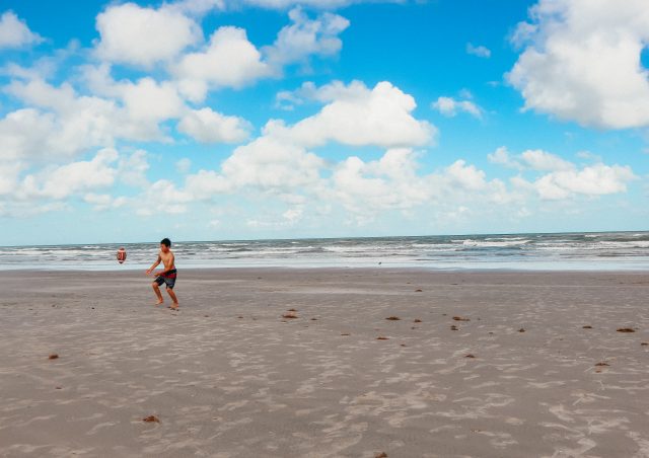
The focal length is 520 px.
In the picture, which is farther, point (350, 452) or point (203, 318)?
point (203, 318)

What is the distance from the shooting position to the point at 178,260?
168ft

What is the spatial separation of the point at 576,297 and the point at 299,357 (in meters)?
11.3

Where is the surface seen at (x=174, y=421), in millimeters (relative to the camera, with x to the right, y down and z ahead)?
(-1561, 2006, 5410)

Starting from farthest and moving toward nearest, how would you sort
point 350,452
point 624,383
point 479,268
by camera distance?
1. point 479,268
2. point 624,383
3. point 350,452

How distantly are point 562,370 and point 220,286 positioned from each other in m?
17.4

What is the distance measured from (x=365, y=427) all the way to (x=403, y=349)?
3836 mm

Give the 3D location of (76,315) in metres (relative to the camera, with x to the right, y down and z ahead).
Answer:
(-6.38, 2.23, 13.34)

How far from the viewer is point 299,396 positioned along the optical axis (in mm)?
6223

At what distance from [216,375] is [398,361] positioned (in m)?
2.74

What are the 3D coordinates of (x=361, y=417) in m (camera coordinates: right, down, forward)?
(0.39, 1.98, 5.43)

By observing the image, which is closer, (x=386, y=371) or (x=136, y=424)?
(x=136, y=424)

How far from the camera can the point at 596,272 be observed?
85.9ft

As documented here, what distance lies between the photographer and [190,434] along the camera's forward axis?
5.05 meters

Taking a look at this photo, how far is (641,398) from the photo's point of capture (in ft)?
19.3

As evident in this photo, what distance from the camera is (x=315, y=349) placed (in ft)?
29.5

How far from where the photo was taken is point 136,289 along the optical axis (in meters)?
21.5

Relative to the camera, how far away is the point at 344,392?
20.8 ft

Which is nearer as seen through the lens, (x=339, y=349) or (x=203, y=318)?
(x=339, y=349)

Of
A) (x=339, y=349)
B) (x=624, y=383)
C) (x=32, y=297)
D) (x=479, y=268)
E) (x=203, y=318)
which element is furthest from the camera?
(x=479, y=268)

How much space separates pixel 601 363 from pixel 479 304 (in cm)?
725

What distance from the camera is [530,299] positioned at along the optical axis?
15.7 metres

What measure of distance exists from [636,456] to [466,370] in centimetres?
302
